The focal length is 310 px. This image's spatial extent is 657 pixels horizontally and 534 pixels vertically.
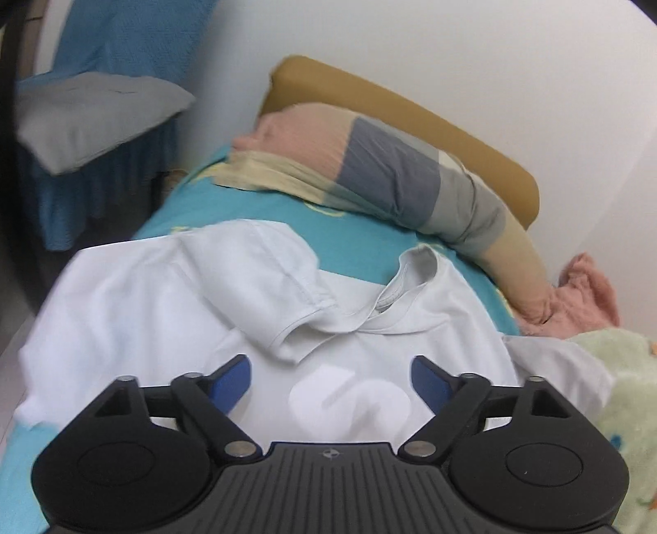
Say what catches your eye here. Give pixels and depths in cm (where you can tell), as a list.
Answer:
- white T-shirt (173, 312)
- patchwork pillow (389, 177): 29.1 cm
- tan headboard (452, 136): 49.1 cm
- collar (410, 282)
- pink cloth (587, 295): 35.6 cm
- grey pillow (89, 116)

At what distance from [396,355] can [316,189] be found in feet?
0.564

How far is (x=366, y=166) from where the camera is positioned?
0.287 m

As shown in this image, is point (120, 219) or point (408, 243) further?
point (120, 219)

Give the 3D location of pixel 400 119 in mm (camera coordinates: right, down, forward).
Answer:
(125, -295, 479)

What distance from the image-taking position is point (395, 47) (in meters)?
0.534

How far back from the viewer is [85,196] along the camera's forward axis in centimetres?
35.8

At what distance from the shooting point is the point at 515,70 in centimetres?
50.0

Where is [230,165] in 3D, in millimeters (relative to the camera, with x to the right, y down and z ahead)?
(-115, -137, 320)

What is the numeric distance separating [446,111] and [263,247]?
652 mm

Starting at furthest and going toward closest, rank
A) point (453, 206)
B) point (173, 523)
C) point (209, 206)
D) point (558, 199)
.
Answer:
1. point (558, 199)
2. point (453, 206)
3. point (209, 206)
4. point (173, 523)

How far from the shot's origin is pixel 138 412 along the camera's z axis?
0.066m

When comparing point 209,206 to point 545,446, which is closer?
point 545,446

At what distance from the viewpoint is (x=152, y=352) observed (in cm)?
14.9

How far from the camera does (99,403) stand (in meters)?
0.067

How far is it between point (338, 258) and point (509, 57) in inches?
28.07

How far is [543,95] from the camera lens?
0.518 m

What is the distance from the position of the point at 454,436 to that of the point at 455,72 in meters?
0.764
